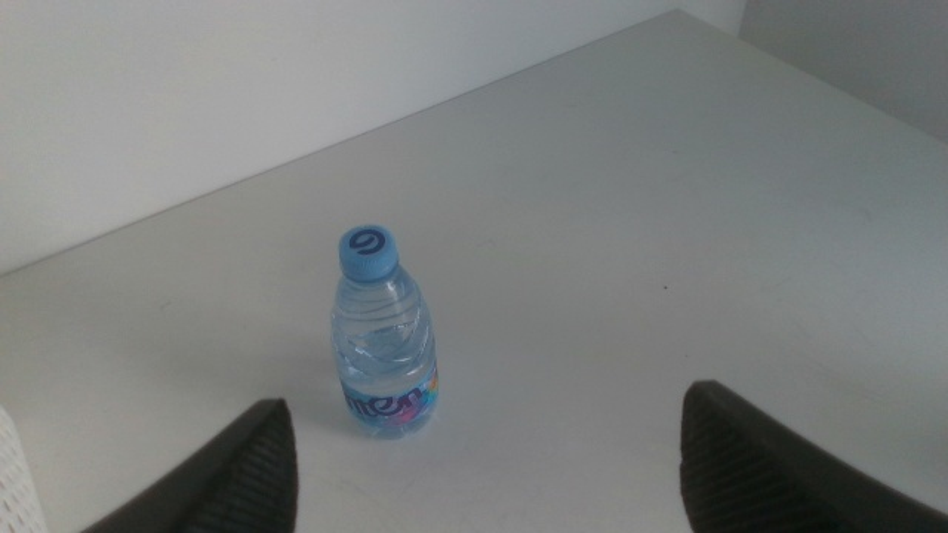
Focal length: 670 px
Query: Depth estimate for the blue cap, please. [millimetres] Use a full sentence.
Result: In camera coordinates, the blue cap has a depth of 375 millimetres.
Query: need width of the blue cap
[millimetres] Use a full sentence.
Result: From the image, the width of the blue cap is estimated at 32 millimetres.
